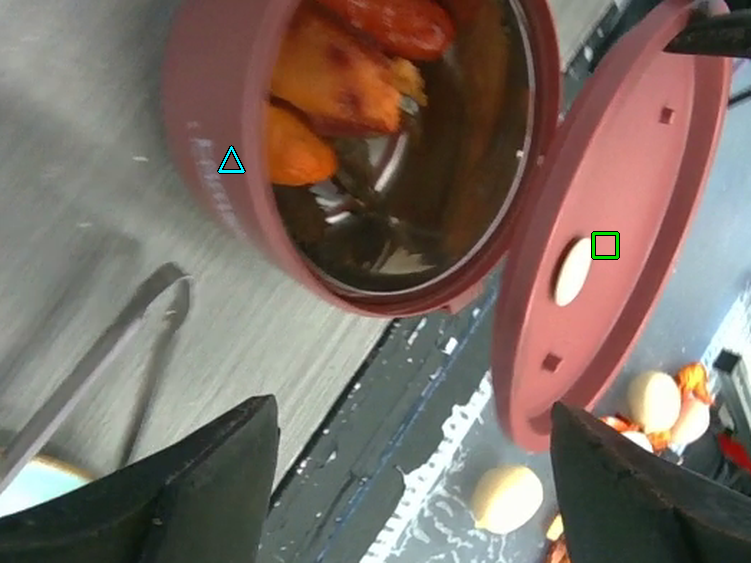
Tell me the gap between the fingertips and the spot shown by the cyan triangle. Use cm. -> 10.1 cm
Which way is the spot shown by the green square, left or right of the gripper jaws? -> right
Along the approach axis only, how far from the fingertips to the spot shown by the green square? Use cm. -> 6.6 cm
